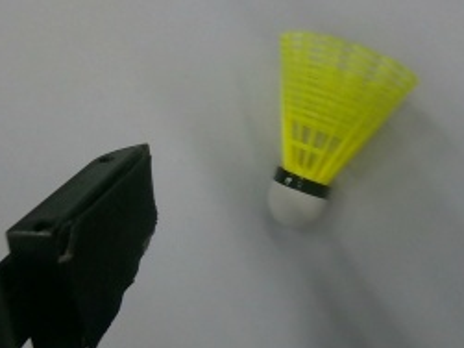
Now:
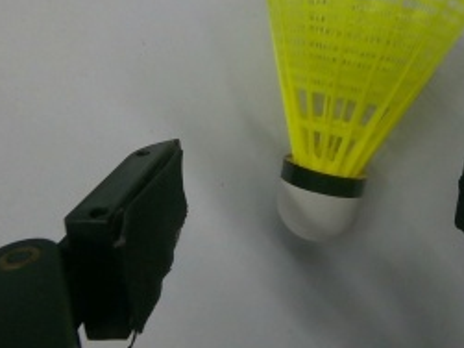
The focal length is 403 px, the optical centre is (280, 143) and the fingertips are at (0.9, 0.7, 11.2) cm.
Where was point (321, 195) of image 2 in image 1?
[301, 193]
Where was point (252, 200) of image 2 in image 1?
[247, 194]
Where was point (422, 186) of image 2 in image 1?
[372, 202]
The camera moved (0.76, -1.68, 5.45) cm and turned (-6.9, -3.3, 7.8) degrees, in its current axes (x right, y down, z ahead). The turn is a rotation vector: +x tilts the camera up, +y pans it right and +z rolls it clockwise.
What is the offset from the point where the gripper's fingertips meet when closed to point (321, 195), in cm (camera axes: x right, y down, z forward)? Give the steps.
Same point in image 1: (301, 193)
Lens distortion: small
Corrected for the turn = (301, 193) rotated by (6.9, 3.3, -7.8) degrees = (327, 140)
Shift in y = 140 − 195 = -55 px
Pixels from centre = 140 − 143 = -3 px
Depth = (focal length × move down − pixels from centre × move ahead) / shift = (403 × (-1.68) − (-3) × 5.45) / (-55) = (-677.04 − (-16.35)) / (-55) = -660.69 / (-55) = 12.0 cm
Right of the camera = (x − centre x) × depth / focal length = (321 − 280) × 12.0 / 403 = 1.2 cm
Down from the camera = (y − centre y) × depth / focal length = (195 − 143) × 12.0 / 403 = 1.5 cm
Offset = (right, down, depth) − fingertips = (1.2, 1.5, 12.0) − (0.9, 0.7, 11.2) = (0.3, 0.8, 0.8) cm
Is that point where the fingertips would close? maybe
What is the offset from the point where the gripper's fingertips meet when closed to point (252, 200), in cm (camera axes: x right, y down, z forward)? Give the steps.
Same point in image 1: (247, 194)
Lens distortion: small
Corrected for the turn = (247, 194) rotated by (6.9, 3.3, -7.8) degrees = (274, 148)
Shift in y = 148 − 200 = -52 px
Pixels from centre = 148 − 143 = 5 px
Depth = (focal length × move down − pixels from centre × move ahead) / shift = (403 × (-1.68) − 5 × 5.45) / (-52) = (-677.04 − 27.25) / (-52) = -704.29 / (-52) = 13.5 cm
Right of the camera = (x − centre x) × depth / focal length = (252 − 280) × 13.5 / 403 = -0.9 cm
Down from the camera = (y − centre y) × depth / focal length = (200 − 143) × 13.5 / 403 = 1.9 cm
Offset = (right, down, depth) − fingertips = (-0.9, 1.9, 13.5) − (0.9, 0.7, 11.2) = (-1.8, 1.2, 2.3) cm
Is that point where the fingertips would close? no
